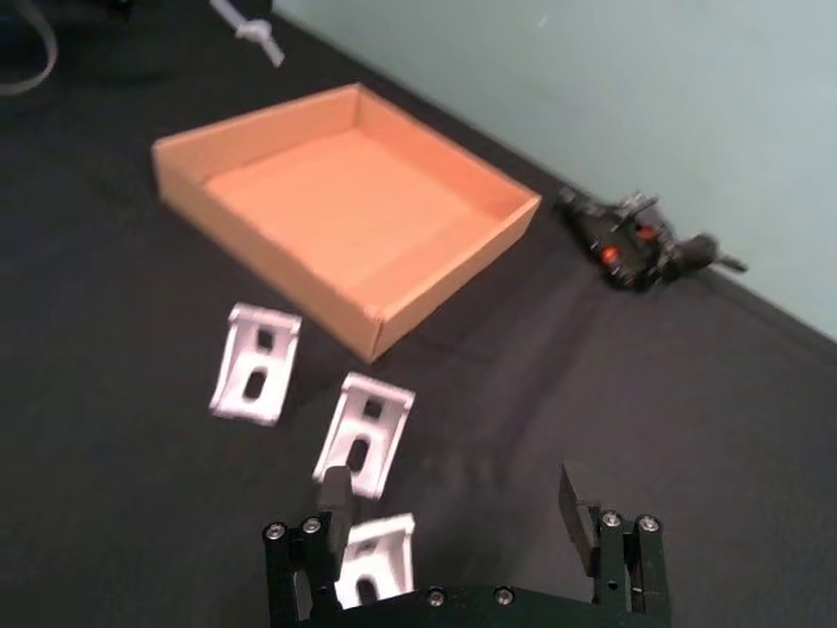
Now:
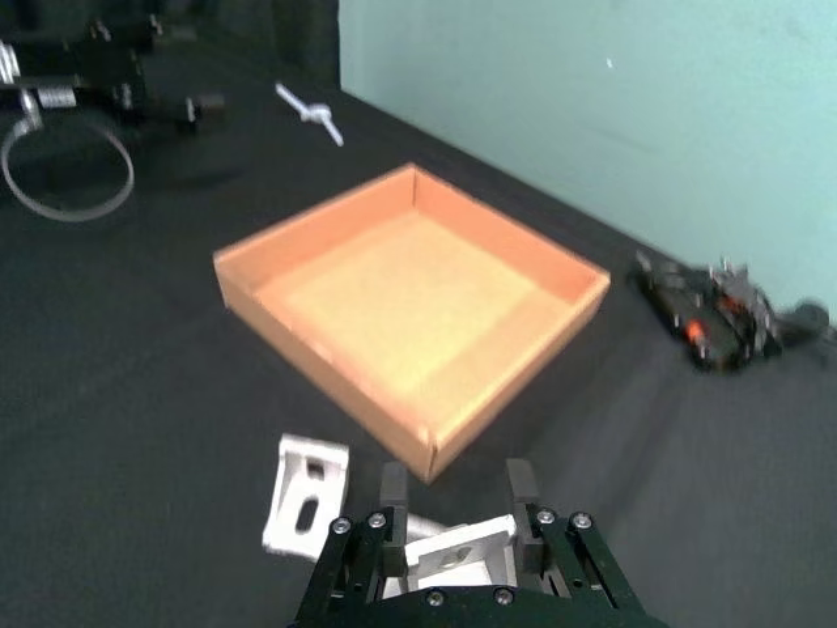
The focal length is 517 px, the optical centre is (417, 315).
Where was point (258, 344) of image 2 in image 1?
[199, 235]
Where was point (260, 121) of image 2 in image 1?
[194, 29]
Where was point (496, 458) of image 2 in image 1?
[433, 347]
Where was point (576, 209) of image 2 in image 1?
[508, 147]
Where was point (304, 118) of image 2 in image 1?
[238, 34]
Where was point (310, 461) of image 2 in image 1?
[261, 327]
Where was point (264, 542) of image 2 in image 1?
[212, 407]
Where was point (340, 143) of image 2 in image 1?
[277, 64]
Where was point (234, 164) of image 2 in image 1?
[167, 66]
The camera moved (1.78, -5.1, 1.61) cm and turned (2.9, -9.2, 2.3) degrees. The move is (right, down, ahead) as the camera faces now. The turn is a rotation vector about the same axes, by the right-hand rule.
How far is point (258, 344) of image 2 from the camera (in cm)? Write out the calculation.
In image 1: (199, 235)
Lens distortion: small
With the camera's turn undone = (199, 235) rotated by (-2.9, 9.2, -2.3) degrees = (290, 272)
Shift in y = 272 - 344 = -72 px
Pixels from centre = 272 - 315 = -43 px
Depth = (focal length * move down - pixels from centre * move ahead) / shift = (517 * (-5.1) - (-43) * 1.61) / (-72) = (-2636.7 - (-69.23)) / (-72) = -2567.47 / (-72) = 35.7 cm
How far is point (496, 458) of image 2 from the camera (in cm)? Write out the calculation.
In image 1: (433, 347)
Lens distortion: small
With the camera's turn undone = (433, 347) rotated by (-2.9, 9.2, -2.3) degrees = (519, 372)
Shift in y = 372 - 458 = -86 px
Pixels from centre = 372 - 315 = 57 px
Depth = (focal length * move down - pixels from centre * move ahead) / shift = (517 * (-5.1) - 57 * 1.61) / (-86) = (-2636.7 - 91.77) / (-86) = -2728.47 / (-86) = 31.7 cm
